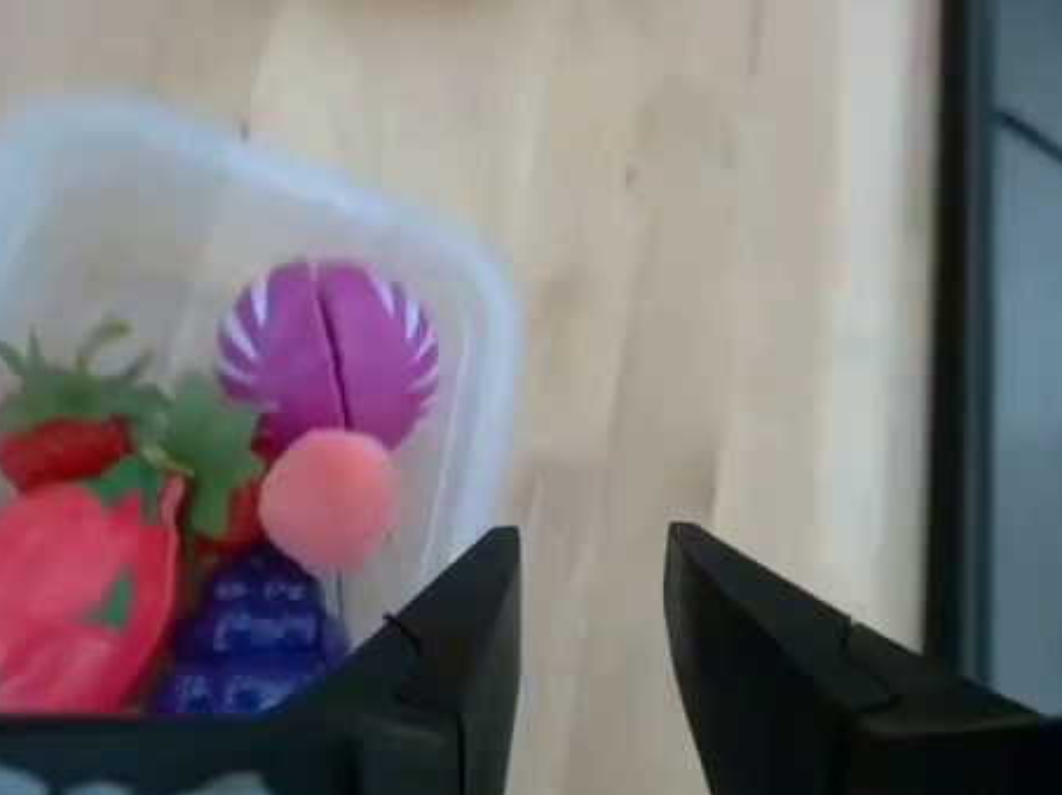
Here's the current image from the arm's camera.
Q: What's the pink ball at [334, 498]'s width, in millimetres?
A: 30 millimetres
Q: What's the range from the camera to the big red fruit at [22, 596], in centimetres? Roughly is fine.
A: 14 centimetres
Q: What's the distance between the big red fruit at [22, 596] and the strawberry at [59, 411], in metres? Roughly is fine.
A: 0.04 metres
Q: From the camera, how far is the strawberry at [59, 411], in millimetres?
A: 159 millimetres
